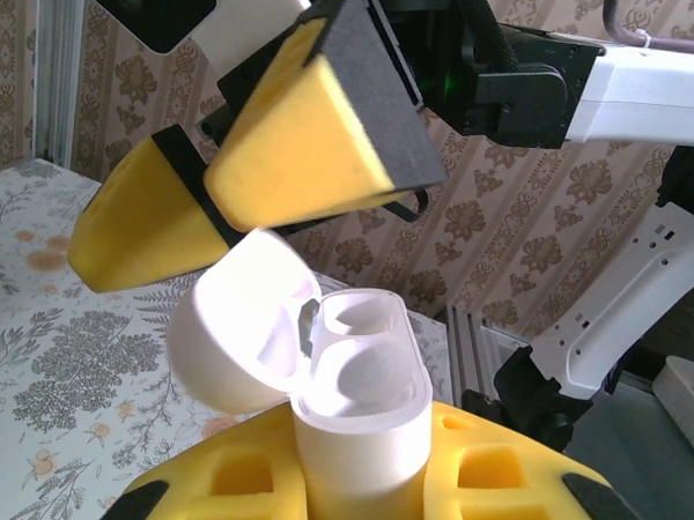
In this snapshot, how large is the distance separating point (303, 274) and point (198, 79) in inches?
27.03

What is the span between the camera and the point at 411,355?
3.01 inches

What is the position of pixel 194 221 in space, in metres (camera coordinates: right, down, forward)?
(-0.059, -0.015, 0.177)

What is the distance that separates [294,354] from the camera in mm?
74

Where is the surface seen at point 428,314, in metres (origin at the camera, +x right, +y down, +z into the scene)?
(0.148, 0.100, 0.817)

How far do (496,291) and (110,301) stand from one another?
591 mm

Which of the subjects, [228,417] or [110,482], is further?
[228,417]

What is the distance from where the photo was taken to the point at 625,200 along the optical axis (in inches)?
26.61

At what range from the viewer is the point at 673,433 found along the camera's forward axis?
722 mm

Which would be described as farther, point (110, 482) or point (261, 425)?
point (110, 482)

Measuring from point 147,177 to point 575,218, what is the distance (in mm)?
687

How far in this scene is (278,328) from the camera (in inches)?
3.01

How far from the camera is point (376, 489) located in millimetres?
62

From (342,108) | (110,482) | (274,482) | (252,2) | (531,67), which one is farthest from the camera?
(110,482)

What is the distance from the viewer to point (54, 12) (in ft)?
2.139

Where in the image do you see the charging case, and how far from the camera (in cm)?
(363, 435), 5.9 cm

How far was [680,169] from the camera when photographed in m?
0.370

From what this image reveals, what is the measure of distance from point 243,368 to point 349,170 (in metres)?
0.055
